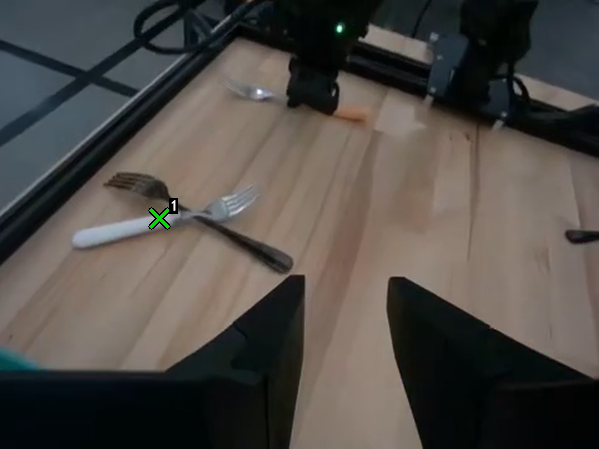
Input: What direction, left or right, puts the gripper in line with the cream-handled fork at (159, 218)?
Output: Left.
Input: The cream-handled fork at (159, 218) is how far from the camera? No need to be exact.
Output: 37 cm.
